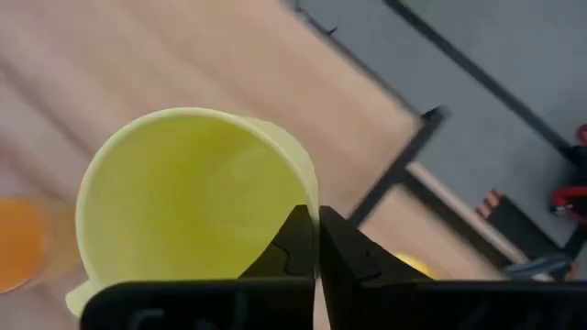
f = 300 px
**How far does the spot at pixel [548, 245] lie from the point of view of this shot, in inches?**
about 48.1 inches

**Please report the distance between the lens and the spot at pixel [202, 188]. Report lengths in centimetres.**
about 14.7 centimetres

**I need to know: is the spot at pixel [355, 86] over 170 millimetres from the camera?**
yes

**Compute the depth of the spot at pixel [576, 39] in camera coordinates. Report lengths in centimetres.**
about 137.8 centimetres

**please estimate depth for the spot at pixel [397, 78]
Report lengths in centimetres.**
about 125.7 centimetres

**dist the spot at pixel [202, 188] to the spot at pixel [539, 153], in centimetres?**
about 159.6 centimetres

